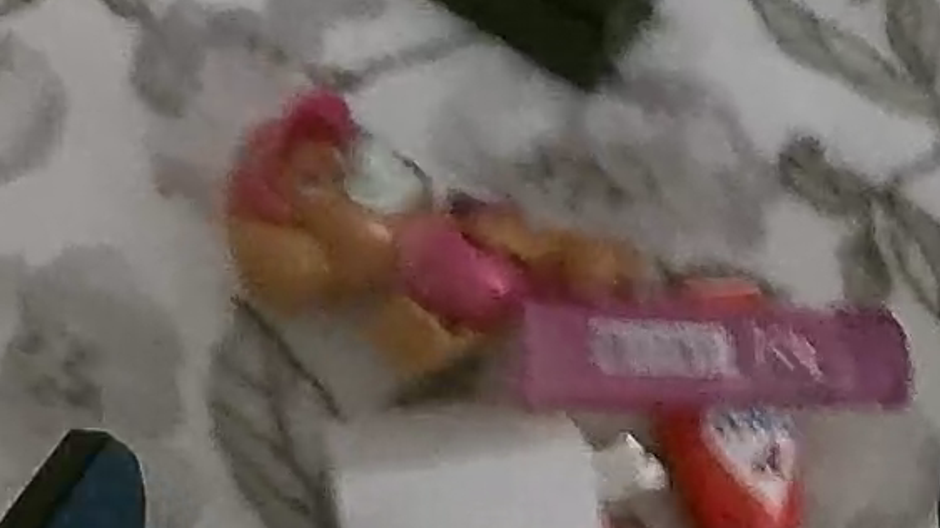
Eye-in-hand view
Is it true or false that the white block at <466, 508> lies on the side of the glue bottle at <750, 517> opposite the left?
Answer:
False
To give the glue bottle at <750, 517> more sideways clearance from the doll at <374, 249>, which way should the glue bottle at <750, 517> be slid in the image, left or right?
Answer:
Right
Which side of the image, left or right, is nearer to the pink box at <717, 358>?
Answer:
Right
